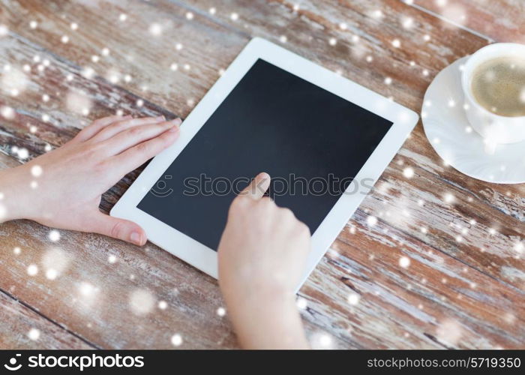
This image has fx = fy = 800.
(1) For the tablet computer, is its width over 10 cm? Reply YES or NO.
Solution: YES
